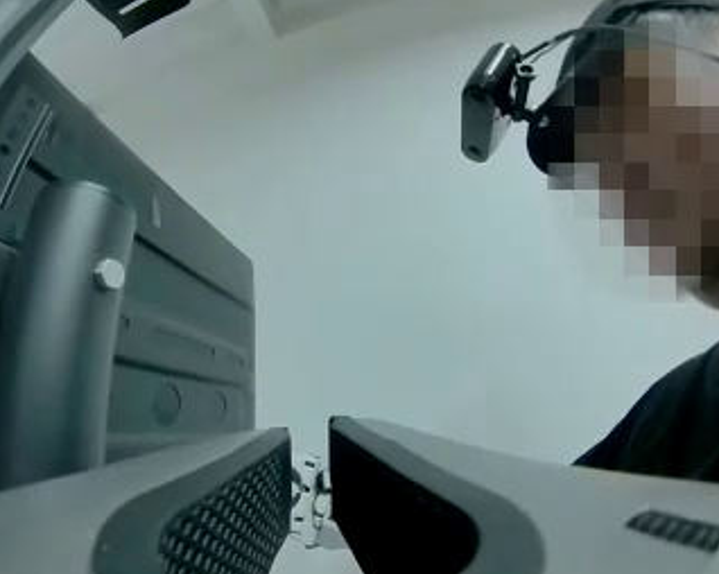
> What's the distance from my viewpoint to the surface at x=73, y=204? (in mm) Use a full sentence.
The distance from the camera to the surface at x=73, y=204 is 104 millimeters.
> Range to the surface at x=182, y=39? (in mm) Use a full sentence.
Looking through the camera, the surface at x=182, y=39 is about 1109 millimeters away.
> Compute the depth of the surface at x=360, y=444 in camera coordinates. (in mm) Use a full sentence.
The picture puts the surface at x=360, y=444 at a depth of 97 millimeters.
> Please report the distance between the lens and the surface at x=491, y=229. (in mm) Use a full sentence.
The distance from the camera to the surface at x=491, y=229 is 933 millimeters.
> Which of the surface at x=435, y=35 or the surface at x=509, y=473 is the shorter distance from the camera? Use a full sentence.
In the comparison between the surface at x=435, y=35 and the surface at x=509, y=473, the closer to the camera is the surface at x=509, y=473.
> how far the surface at x=360, y=444 from the surface at x=435, y=35
(in mm) Use a full sentence.
The Euclidean distance from the surface at x=360, y=444 to the surface at x=435, y=35 measures 1477 millimeters.
> Checking: how far is the surface at x=421, y=251 from my camera right now? (in mm) Use a full sentence.
The z-distance from the camera to the surface at x=421, y=251 is 962 millimeters.
